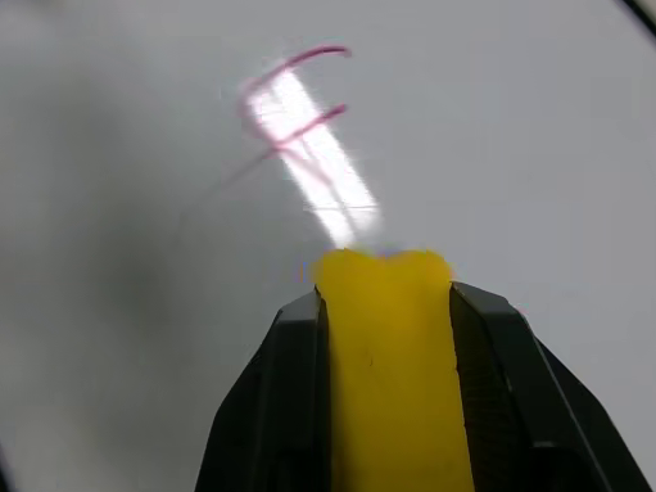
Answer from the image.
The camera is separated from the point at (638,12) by 0.14 m.
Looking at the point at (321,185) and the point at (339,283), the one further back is the point at (321,185).
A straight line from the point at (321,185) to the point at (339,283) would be 0.04 m long.
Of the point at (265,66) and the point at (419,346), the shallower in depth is the point at (419,346).
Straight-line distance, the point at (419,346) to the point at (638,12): 0.12 m.
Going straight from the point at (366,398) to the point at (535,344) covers 0.03 m.
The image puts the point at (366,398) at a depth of 0.09 m.
